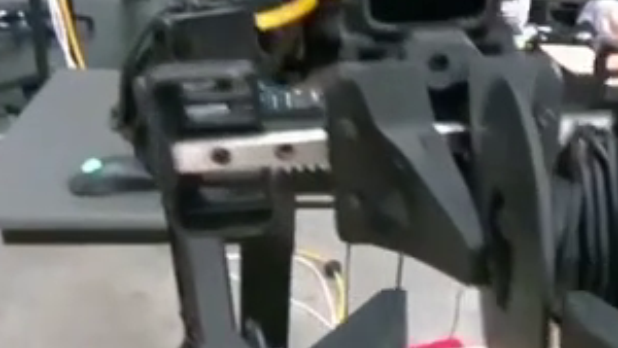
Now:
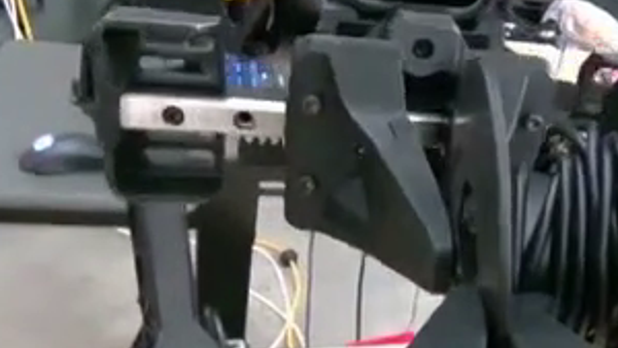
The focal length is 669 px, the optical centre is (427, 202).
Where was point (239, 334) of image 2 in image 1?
[282, 344]
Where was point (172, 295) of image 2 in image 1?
[212, 308]
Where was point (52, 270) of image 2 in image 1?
[108, 287]
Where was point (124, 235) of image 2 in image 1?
[168, 253]
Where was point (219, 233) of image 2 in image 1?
[260, 247]
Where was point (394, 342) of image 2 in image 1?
out of view
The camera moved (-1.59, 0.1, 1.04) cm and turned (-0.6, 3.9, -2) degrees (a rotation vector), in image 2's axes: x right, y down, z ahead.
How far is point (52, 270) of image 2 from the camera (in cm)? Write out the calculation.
Match in image 1: (108, 287)
Lens distortion: small
With the camera's turn undone = (108, 287) rotated by (0.6, -3.9, 2) degrees = (48, 270)
Disparity in x = 48 - 52 = -4 px, too small to triangulate
Estimated depth: about 208.5 cm
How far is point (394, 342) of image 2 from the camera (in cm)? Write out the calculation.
Match in image 1: out of view, so can't triangulate
Estimated depth: about 93.1 cm
